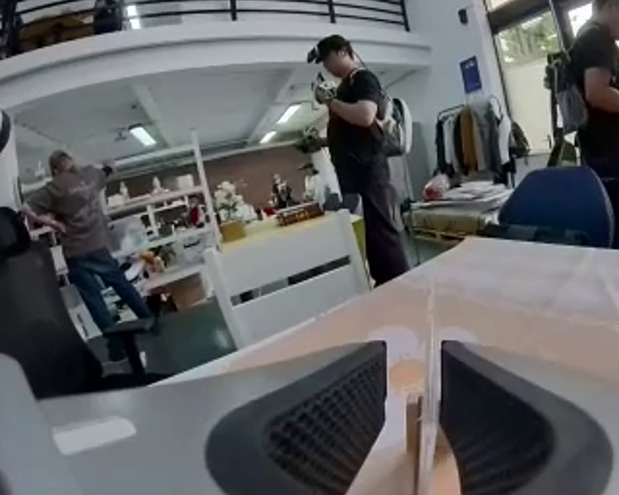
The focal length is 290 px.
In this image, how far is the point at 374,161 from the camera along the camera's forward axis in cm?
160.0

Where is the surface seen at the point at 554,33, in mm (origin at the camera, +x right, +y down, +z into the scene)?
(2529, -2387, 1898)

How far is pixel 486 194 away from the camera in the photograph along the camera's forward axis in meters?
2.414

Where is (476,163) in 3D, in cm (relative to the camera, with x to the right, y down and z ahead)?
(190.9, -97.3, 291.1)

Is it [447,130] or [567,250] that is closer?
[567,250]

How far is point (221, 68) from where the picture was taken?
2.918 m

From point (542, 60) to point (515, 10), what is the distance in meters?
0.762

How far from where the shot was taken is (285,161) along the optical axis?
7.185 m

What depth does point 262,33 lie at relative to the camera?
2.799m

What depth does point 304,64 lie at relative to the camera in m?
3.171

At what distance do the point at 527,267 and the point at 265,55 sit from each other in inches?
135.24

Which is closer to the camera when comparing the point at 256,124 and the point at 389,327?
the point at 389,327

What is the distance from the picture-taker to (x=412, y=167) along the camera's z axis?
432.3 centimetres

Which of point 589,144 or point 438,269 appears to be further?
point 589,144

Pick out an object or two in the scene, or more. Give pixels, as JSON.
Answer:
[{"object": "card", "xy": [424, 436]}]

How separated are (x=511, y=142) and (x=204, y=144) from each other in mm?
6170

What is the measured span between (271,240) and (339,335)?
36.4 centimetres

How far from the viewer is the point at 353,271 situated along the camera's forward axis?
30.87 inches
